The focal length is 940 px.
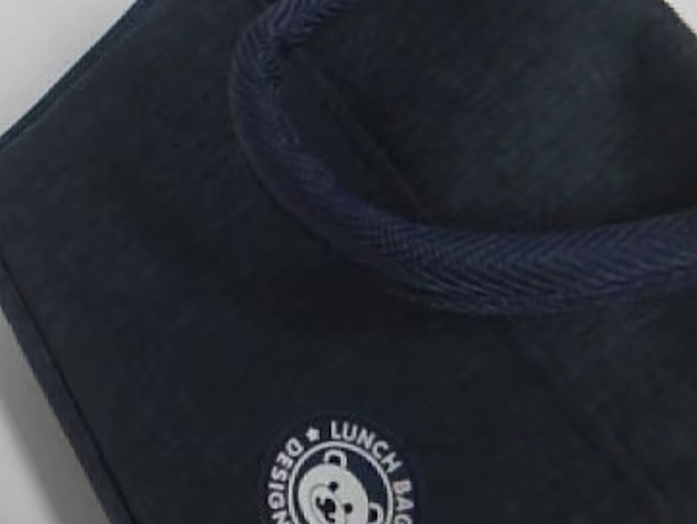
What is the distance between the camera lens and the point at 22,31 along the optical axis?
11.64 inches

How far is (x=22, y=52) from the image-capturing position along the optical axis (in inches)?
11.52

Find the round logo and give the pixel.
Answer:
[345, 501]

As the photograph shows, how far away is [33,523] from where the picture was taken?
0.24 m

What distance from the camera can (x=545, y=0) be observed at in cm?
18.0

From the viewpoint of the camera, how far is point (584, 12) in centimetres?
17.8

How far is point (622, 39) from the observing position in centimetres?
17.6

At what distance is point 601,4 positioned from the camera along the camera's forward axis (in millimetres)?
177
